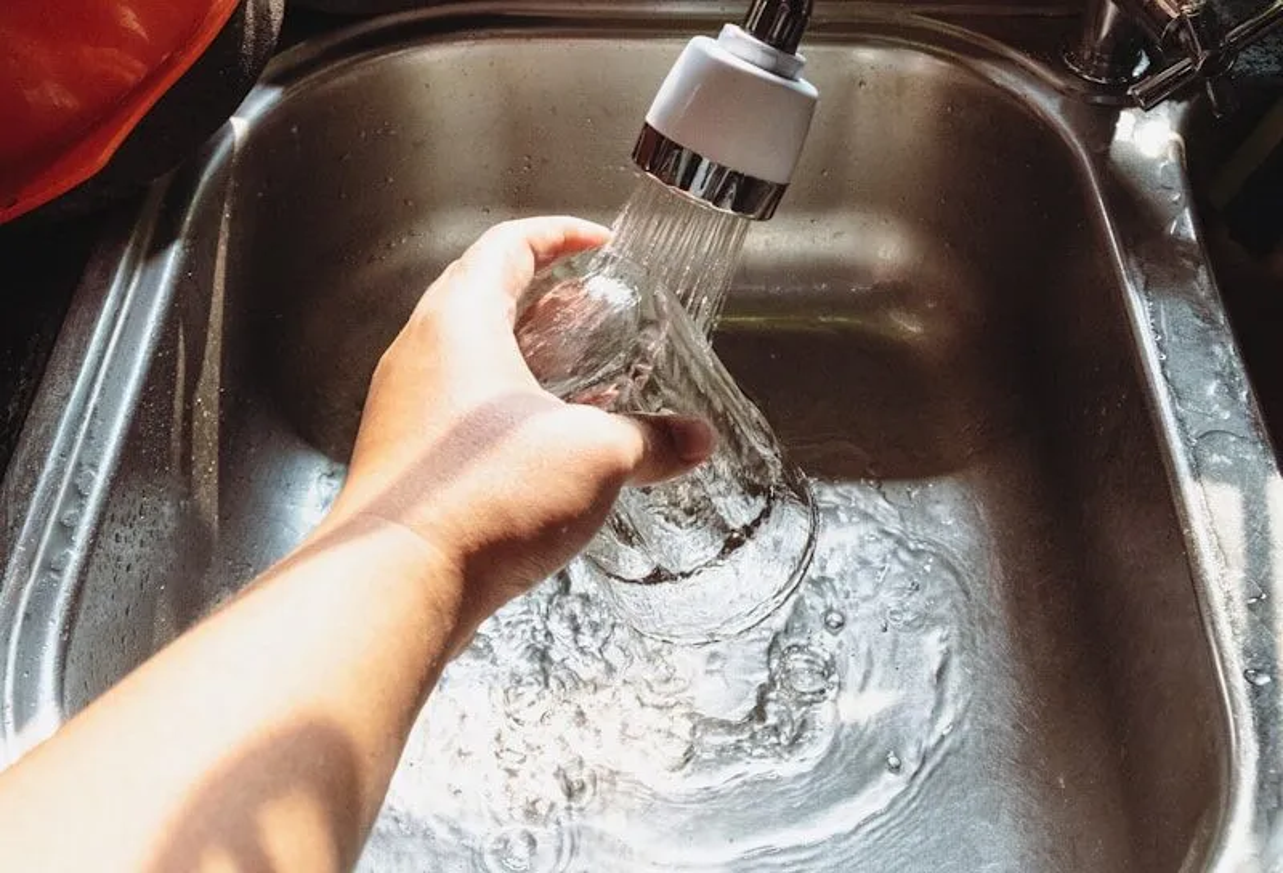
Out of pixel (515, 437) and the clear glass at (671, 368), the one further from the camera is the clear glass at (671, 368).
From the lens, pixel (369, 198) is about 619 mm away.
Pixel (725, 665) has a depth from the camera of 540 mm.
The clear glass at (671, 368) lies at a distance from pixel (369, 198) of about 182 mm.
